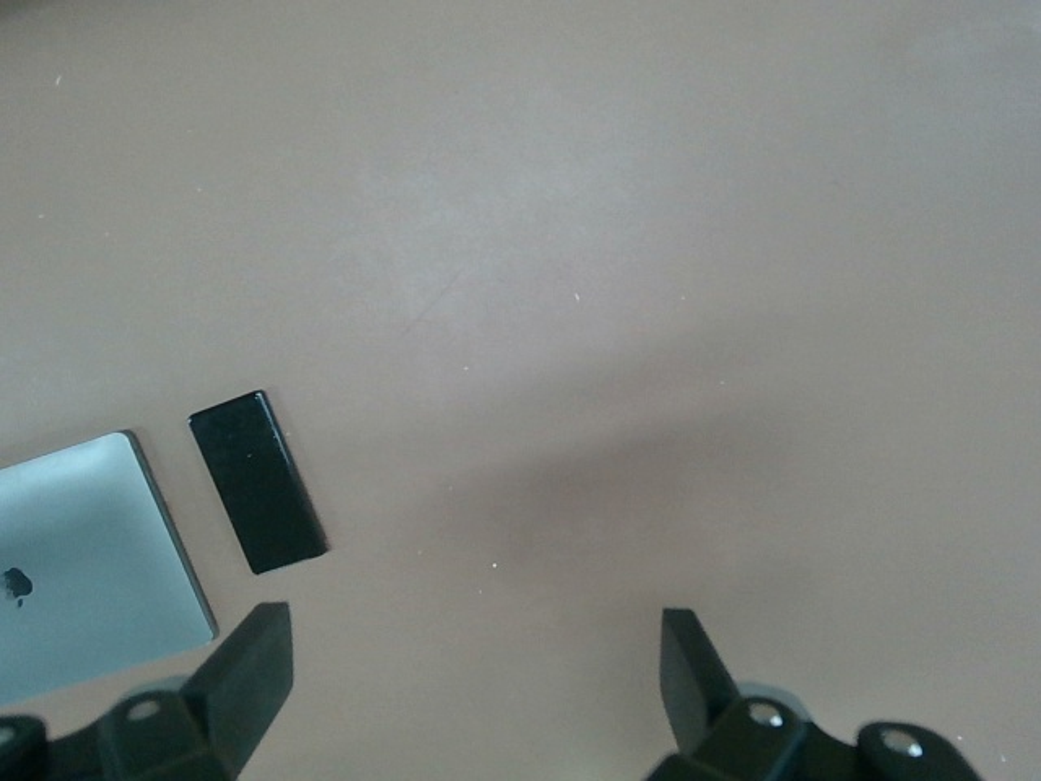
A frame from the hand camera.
Width of the phone seen at (259, 480) greater than 0.04 meters? Reply YES or NO.
Answer: YES
How long is the phone seen at (259, 480) physically in m? No need to be exact.
Answer: 0.16 meters
the depth at the phone seen at (259, 480) in m? No need to be exact.
Answer: 0.56 meters
